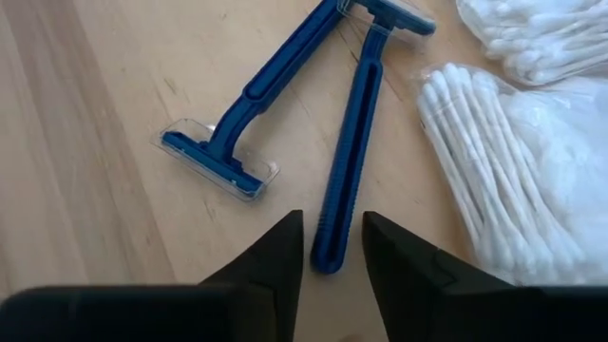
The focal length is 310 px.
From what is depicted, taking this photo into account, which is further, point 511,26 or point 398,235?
point 511,26

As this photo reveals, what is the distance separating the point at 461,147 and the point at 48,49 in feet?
0.58

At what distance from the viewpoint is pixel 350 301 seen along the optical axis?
0.10 metres

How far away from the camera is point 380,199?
0.12 meters

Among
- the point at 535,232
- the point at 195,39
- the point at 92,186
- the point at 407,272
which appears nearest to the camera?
the point at 407,272

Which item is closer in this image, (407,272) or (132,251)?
(407,272)

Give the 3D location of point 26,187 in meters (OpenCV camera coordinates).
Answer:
(-0.105, 0.005, 0.113)

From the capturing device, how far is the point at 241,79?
0.13 meters

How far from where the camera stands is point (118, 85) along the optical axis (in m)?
0.13

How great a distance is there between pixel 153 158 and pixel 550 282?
140 mm

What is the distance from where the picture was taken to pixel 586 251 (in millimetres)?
89

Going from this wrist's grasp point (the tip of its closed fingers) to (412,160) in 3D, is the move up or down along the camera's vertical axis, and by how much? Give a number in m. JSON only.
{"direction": "up", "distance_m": 0.025}

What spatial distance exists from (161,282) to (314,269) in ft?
0.17

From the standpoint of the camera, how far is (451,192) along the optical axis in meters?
0.12

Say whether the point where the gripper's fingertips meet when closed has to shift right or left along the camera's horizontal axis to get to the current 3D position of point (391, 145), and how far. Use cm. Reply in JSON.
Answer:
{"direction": "right", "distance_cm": 2.4}

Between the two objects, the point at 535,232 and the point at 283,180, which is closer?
the point at 535,232

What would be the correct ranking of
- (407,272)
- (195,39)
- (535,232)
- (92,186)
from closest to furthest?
(407,272) → (535,232) → (92,186) → (195,39)

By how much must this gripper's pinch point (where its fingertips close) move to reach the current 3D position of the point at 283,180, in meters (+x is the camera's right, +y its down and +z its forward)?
(-0.019, -0.017, 0.008)

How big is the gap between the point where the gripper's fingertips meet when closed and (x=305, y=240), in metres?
0.01

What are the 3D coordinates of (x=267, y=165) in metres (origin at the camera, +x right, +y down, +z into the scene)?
(-0.015, -0.003, 0.119)

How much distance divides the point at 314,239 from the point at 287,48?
7.5 cm

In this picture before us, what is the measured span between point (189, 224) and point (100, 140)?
2.02 inches

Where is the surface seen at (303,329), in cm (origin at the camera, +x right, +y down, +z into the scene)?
(-0.1, 5.1, 10.1)

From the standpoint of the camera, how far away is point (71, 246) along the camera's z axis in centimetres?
10.7

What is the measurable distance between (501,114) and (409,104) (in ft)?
0.11

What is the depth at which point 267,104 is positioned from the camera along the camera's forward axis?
4.55 inches

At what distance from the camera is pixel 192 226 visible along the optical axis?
11.1 cm
